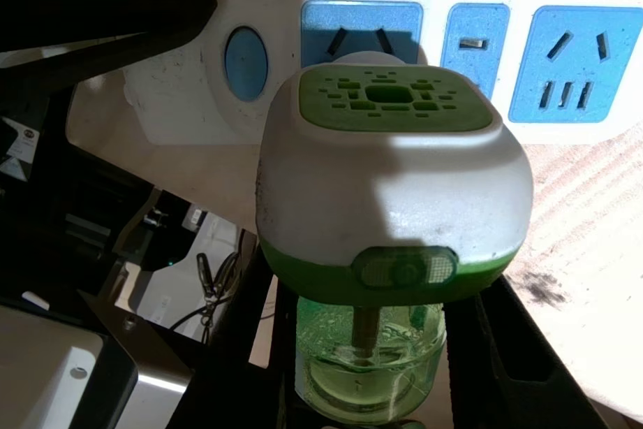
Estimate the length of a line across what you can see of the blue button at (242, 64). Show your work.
True span ≈ 1.6 cm
Endpoints: (223, 64), (268, 64)
Span in the image = 268 − 223 = 45 px
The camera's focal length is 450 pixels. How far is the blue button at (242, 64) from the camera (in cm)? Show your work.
Depth = focal length × true span / span in the image = 450 × 1.6 / 45 = 16.0 cm
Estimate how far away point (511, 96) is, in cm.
17.6
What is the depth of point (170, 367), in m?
0.357
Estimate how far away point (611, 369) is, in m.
0.279
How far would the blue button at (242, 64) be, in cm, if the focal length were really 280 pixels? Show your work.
Depth = focal length × true span / span in the image = 280 × 1.6 / 45 = 10.0 cm
